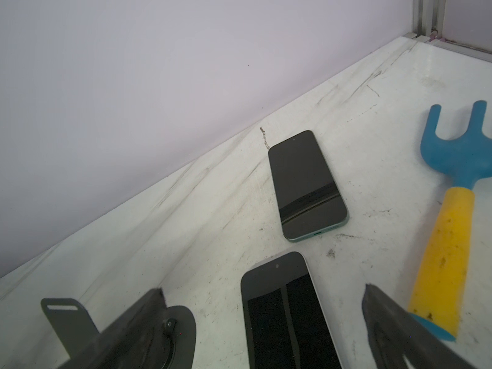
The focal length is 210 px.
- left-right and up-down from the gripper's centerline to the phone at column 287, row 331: Right: 2 cm; down: 9 cm.
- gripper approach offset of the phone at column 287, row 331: 4 cm.
